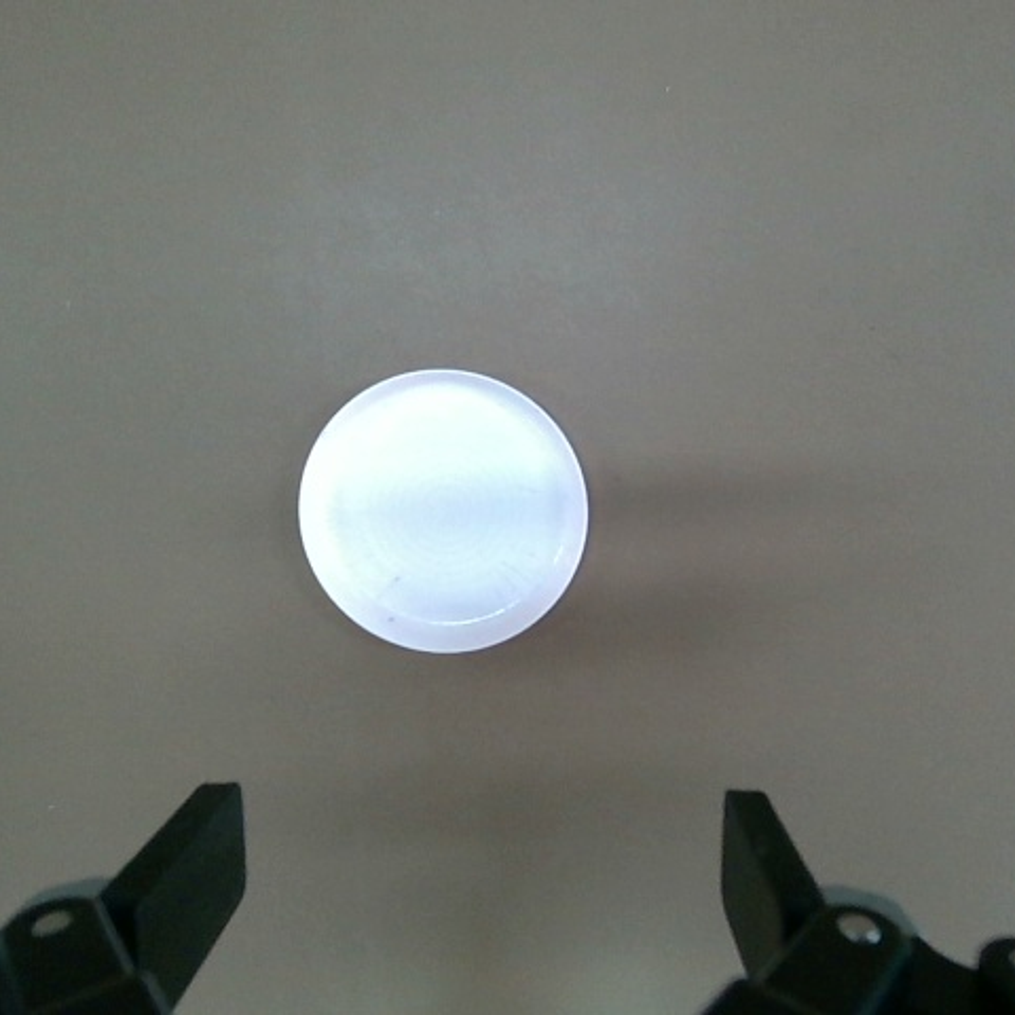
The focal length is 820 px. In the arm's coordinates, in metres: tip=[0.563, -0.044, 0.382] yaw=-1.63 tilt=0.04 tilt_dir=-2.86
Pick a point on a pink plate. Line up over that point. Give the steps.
Pink plate: at (445, 512)
Where the gripper would land: (514, 513)
Error right in the picture ≈ -0.046 m
Error up in the picture ≈ 0.001 m
Picture right, in the arm's axes = (cos(yaw), sin(yaw)) = (cos(-1.63), sin(-1.63)) = (-0.059, -0.998)
Picture up, in the arm's axes = (-sin(yaw), cos(yaw)) = (0.998, -0.059)
Move = error right × picture right + error up × picture up = -0.046 × (-0.059, -0.998) + 0.001 × (0.998, -0.059) = (0.004, 0.046) m
Goal = tip + move = (0.563, -0.044) + (0.004, 0.046) = (0.567, 0.002) m
Distance to move = √(0.004² + 0.046²) = 0.046 m
Lined up to begin with (within 0.02 m)? 0.046 ≥ 0.02, so no
